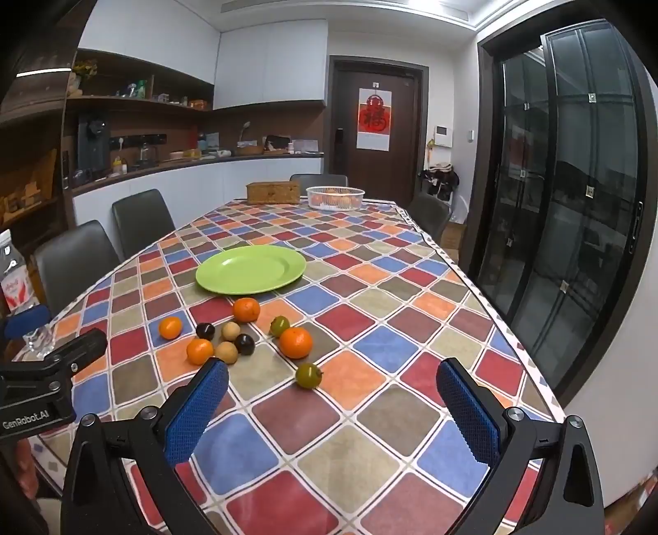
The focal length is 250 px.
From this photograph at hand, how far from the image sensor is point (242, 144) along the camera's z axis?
2.032 meters

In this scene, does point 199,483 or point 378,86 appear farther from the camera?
point 378,86

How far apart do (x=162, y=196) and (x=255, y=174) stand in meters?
1.038

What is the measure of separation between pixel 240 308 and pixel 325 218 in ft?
2.054

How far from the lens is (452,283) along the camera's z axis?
19.22 inches

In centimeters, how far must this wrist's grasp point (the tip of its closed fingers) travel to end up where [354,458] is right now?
13.1

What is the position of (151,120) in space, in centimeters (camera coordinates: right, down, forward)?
(-141.0, -127.1, 127.8)

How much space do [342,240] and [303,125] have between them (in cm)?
193.9

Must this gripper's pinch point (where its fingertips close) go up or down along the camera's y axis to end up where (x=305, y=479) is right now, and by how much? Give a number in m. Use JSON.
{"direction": "down", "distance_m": 0.126}

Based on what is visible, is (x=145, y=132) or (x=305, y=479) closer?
(x=305, y=479)

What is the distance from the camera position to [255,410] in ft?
0.735

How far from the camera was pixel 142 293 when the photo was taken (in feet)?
1.316

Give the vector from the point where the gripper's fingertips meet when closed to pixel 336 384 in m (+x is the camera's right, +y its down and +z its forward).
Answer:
(0.003, 0.074, 0.134)

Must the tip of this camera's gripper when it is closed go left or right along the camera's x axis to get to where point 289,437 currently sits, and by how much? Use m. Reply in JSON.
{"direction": "left", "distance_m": 0.041}

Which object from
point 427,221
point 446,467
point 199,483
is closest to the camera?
point 199,483

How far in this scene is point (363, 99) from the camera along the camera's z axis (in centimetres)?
204.6

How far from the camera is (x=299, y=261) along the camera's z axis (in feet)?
1.644

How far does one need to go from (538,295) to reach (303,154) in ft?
6.724

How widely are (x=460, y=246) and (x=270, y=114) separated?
2138 mm

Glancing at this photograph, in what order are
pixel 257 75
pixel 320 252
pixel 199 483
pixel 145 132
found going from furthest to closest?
1. pixel 257 75
2. pixel 145 132
3. pixel 320 252
4. pixel 199 483

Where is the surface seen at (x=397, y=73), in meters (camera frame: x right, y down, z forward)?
(0.658, -2.134, 1.846)

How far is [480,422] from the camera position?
6.4 centimetres

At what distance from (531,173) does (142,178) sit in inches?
90.70

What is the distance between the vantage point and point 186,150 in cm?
188.0

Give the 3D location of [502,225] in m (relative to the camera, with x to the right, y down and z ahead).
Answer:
(1.260, -0.433, 1.548)

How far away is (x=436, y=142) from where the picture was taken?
2.043 metres
